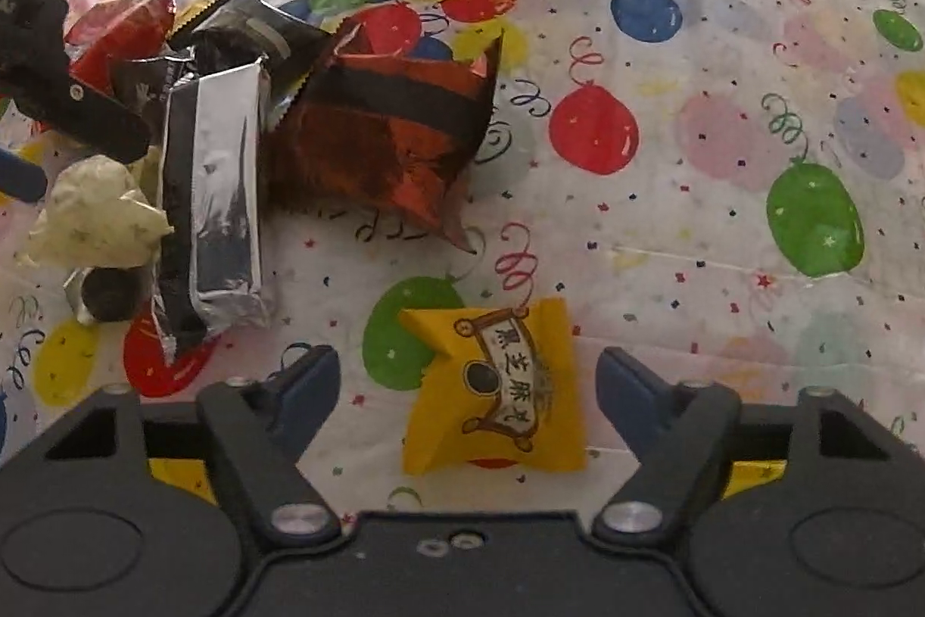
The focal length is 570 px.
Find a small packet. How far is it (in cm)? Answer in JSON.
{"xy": [499, 384], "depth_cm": 15.5}
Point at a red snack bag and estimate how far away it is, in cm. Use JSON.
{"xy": [129, 29], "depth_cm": 23.7}
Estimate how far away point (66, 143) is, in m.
0.259
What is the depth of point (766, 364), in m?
0.171
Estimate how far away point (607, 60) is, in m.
0.252
